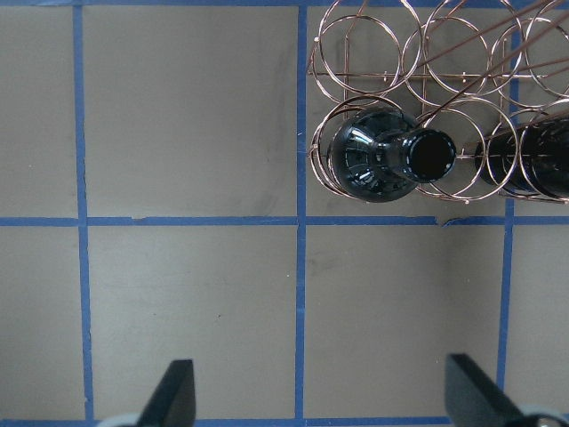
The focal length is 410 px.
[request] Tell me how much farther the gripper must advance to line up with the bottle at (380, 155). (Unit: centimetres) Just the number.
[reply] 11.7
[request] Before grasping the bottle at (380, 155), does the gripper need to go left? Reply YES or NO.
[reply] NO
